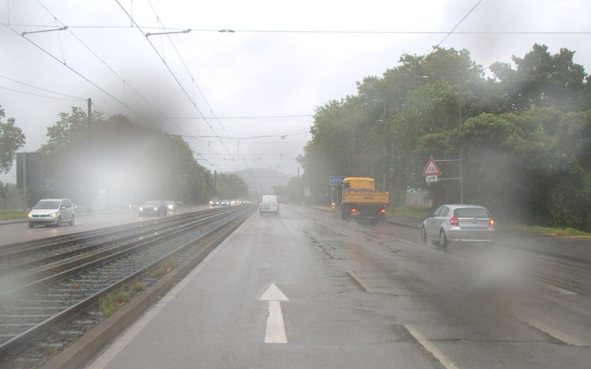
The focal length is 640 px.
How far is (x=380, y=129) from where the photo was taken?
2576 inches

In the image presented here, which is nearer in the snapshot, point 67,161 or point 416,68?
point 416,68

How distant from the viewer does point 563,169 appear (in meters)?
29.5

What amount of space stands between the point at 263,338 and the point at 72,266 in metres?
9.66

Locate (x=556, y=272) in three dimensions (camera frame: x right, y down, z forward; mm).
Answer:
(5661, 1813, 13938)

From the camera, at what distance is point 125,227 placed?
1374 inches

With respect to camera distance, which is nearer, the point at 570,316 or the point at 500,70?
the point at 570,316

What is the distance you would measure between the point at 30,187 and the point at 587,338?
58898mm

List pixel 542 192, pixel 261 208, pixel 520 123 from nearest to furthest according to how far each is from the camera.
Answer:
1. pixel 520 123
2. pixel 542 192
3. pixel 261 208

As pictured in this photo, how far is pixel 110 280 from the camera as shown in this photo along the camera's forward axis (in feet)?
42.1

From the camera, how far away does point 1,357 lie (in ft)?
20.6

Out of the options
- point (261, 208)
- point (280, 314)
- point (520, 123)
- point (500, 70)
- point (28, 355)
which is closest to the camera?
point (28, 355)

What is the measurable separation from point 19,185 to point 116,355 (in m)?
58.2

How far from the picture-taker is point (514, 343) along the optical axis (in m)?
6.86

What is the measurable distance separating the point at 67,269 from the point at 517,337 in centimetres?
1076

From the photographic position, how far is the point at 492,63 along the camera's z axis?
48.8m

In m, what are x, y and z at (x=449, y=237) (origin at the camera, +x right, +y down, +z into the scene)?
(5.04, 1.66, 20.90)

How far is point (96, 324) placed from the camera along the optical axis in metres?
7.67

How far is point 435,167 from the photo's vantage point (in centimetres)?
3993

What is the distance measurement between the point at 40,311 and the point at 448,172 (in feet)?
118

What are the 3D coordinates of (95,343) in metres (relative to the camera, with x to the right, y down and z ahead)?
(-1.98, 1.49, 6.23)

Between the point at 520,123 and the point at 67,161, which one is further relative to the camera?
the point at 67,161

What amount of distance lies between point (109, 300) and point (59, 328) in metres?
1.52
